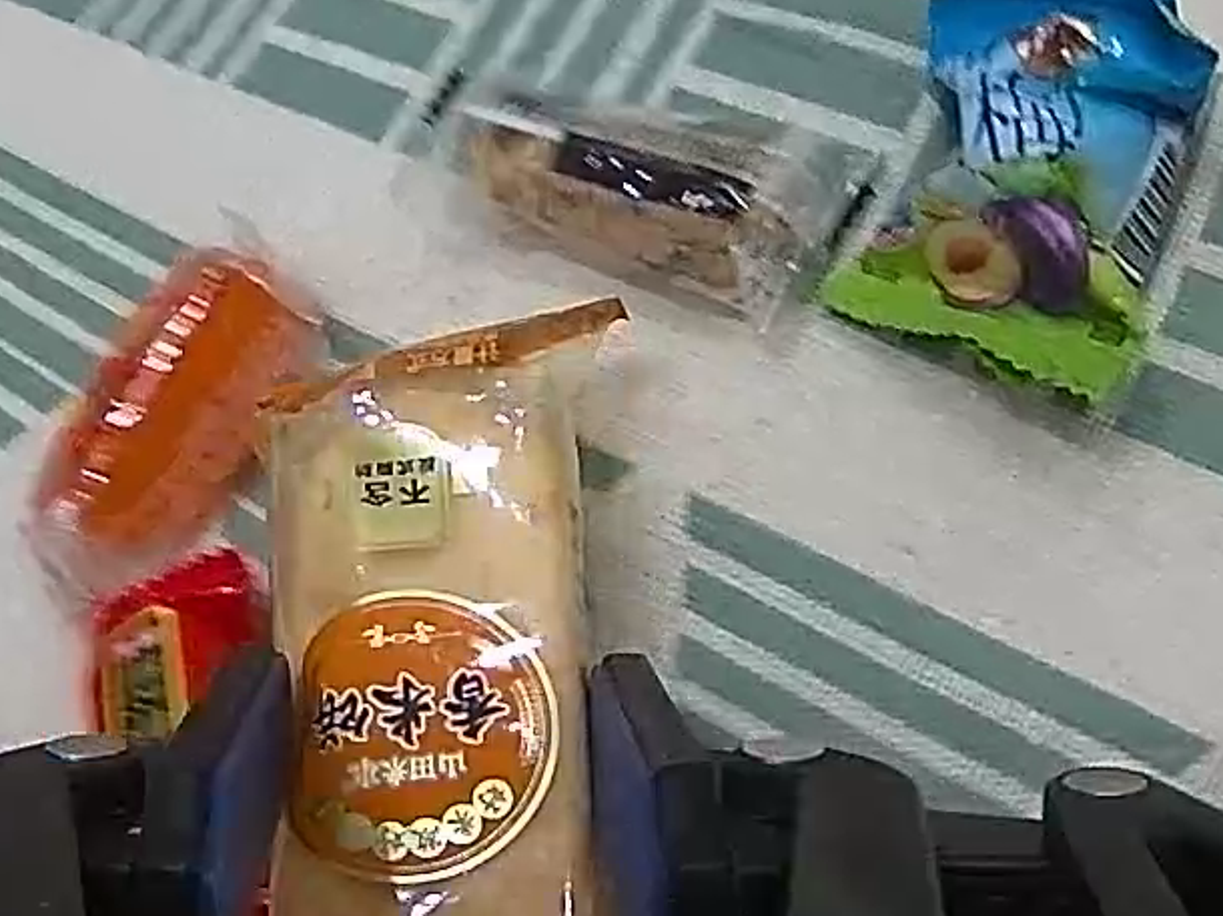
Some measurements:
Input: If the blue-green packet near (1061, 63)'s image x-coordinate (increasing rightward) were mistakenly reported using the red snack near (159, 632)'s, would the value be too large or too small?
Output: too small
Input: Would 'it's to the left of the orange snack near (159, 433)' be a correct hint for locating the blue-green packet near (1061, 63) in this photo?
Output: no
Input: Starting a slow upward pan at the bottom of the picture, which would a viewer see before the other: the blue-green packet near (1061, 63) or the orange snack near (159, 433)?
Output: the orange snack
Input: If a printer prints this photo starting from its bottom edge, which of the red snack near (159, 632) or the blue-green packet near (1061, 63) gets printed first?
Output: the red snack
